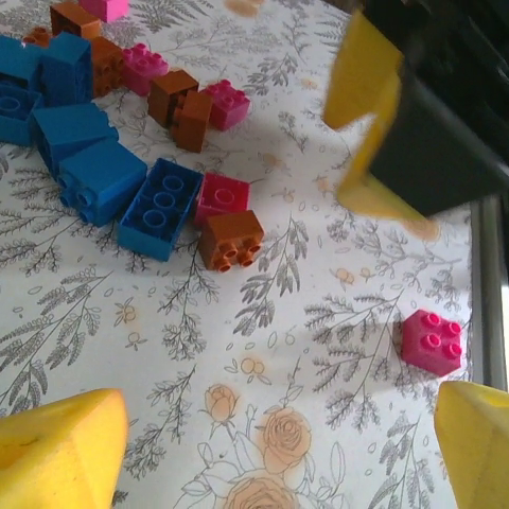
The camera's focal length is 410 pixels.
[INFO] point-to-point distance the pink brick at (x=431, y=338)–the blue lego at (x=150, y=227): 19 centimetres
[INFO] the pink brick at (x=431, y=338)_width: 3 centimetres
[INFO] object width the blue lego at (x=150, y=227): 3 centimetres
